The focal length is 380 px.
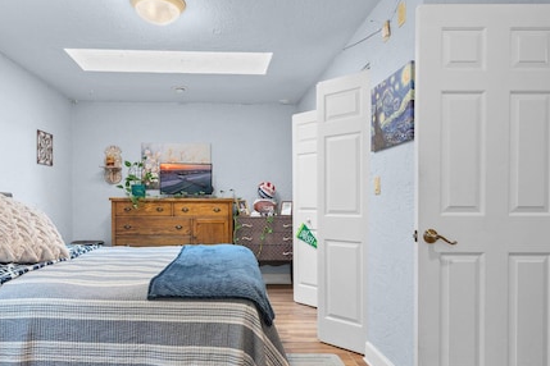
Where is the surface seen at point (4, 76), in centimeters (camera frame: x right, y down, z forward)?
(-243, -97, 315)

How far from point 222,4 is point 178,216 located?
8.63ft

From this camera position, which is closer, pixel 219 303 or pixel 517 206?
pixel 219 303

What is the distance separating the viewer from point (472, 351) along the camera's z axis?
2000 mm

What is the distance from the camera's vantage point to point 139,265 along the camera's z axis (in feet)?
6.77

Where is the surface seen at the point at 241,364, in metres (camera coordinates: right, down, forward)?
(-0.14, 0.74, 1.51)

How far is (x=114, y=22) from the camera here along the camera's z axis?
2712 millimetres

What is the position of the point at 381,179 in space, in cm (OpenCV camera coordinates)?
(68, -2, 262)

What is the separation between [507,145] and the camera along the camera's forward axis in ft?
6.68

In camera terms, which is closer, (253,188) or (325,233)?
(325,233)

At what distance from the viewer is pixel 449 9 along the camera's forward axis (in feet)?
6.64

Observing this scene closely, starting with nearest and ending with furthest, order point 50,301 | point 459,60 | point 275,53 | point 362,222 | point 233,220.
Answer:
1. point 50,301
2. point 459,60
3. point 362,222
4. point 275,53
5. point 233,220

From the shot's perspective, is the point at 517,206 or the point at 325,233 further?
the point at 325,233

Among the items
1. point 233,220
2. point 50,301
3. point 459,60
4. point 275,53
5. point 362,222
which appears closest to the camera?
point 50,301

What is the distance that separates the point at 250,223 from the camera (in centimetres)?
462

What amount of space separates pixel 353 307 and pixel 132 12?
266cm

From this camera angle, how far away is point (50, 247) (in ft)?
7.03

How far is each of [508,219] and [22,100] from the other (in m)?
4.02

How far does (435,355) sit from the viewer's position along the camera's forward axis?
197cm

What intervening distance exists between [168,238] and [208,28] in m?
2.52

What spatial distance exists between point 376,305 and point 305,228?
1.49m

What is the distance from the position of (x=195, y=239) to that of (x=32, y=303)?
3.01 metres

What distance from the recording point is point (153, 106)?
5010 mm
